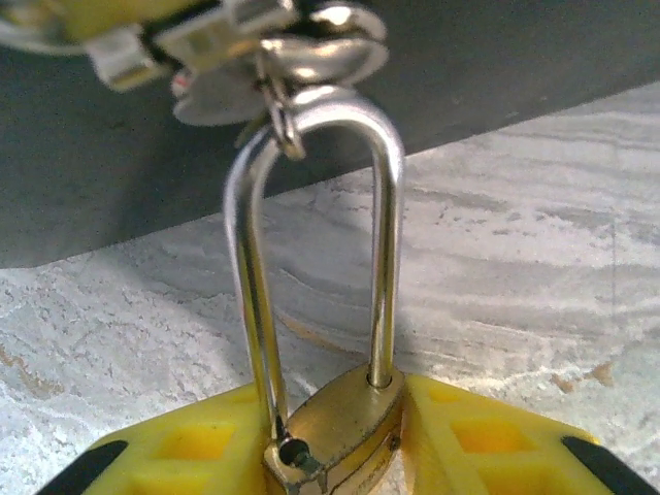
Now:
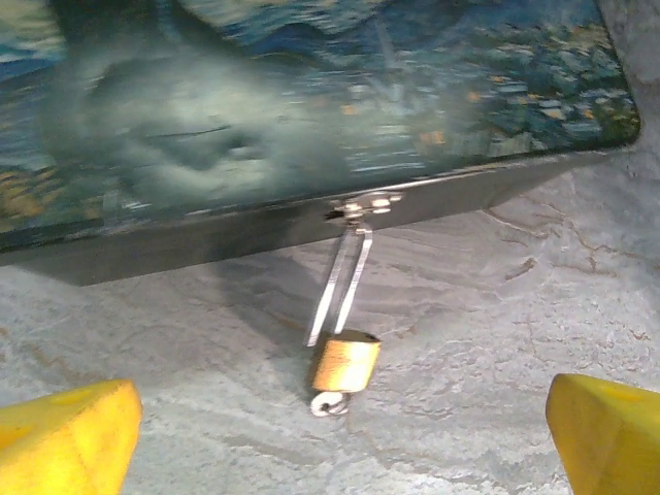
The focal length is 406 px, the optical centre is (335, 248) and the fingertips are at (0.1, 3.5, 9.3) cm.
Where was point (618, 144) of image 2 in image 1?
out of view
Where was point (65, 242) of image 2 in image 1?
out of view
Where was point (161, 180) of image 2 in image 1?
out of view
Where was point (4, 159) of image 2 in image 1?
out of view
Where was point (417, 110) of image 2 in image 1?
out of view
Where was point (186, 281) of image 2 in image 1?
[148, 252]
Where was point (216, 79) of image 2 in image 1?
out of view
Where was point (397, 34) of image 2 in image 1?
out of view
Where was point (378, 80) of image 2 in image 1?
out of view
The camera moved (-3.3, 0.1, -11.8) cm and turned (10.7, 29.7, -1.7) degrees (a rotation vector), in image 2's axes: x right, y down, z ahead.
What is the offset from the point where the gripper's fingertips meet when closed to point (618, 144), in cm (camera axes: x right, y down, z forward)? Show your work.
In image 1: out of view, so can't triangulate
Depth by eye ≈ 15.5 cm
Right of the camera ≈ 11.0 cm
Down from the camera ≈ -4.0 cm
From the fingertips = (right, down, depth) - fingertips = (11.0, -4.0, 15.5) - (0.1, 3.5, 9.3) = (10.9, -7.5, 6.2) cm
Is that point where the fingertips would close? no
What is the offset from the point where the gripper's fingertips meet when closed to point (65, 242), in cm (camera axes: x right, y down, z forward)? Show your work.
In image 1: out of view, so can't triangulate
Depth by eye ≈ 10.4 cm
Right of the camera = (x - centre x) · depth / focal length = (65 - 335) · 10.4 / 406 = -6.9 cm
Down from the camera = (y - centre y) · depth / focal length = (242 - 248) · 10.4 / 406 = -0.2 cm
From the fingertips = (right, down, depth) - fingertips = (-6.9, -0.2, 10.4) - (0.1, 3.5, 9.3) = (-7.0, -3.7, 1.1) cm
Is that point where the fingertips would close? no
